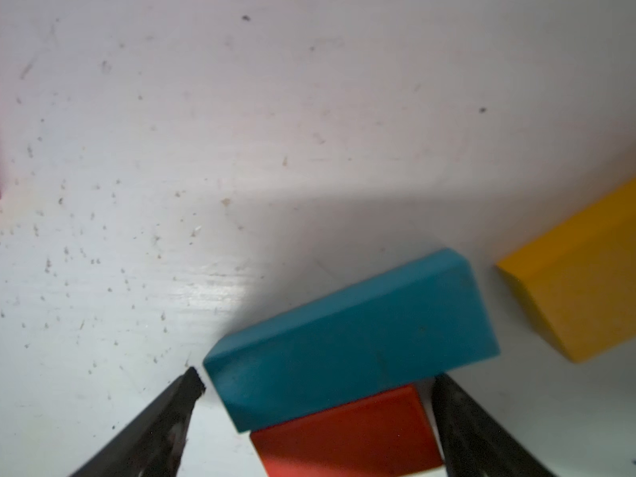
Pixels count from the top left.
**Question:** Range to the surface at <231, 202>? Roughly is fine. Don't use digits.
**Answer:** ninety millimetres

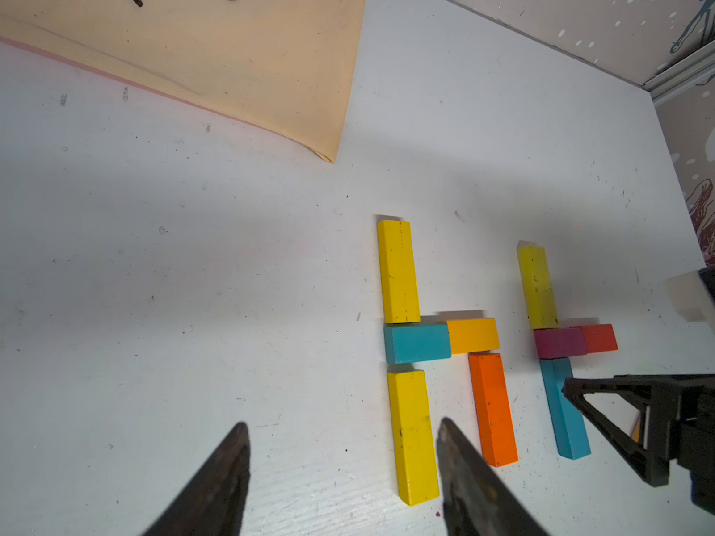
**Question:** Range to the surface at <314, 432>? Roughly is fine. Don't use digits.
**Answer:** two hundred thirty-one millimetres

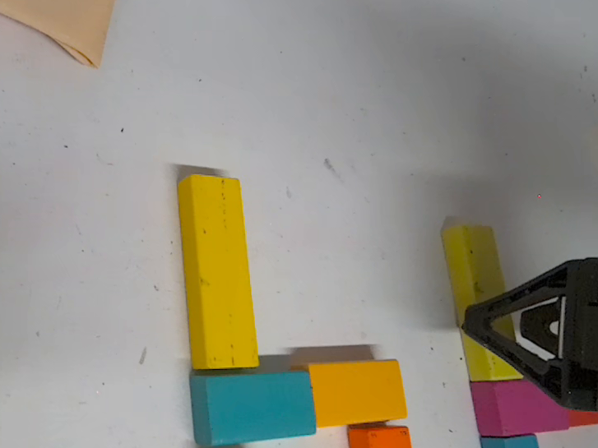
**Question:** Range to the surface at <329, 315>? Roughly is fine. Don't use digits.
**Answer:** three hundred twenty-nine millimetres

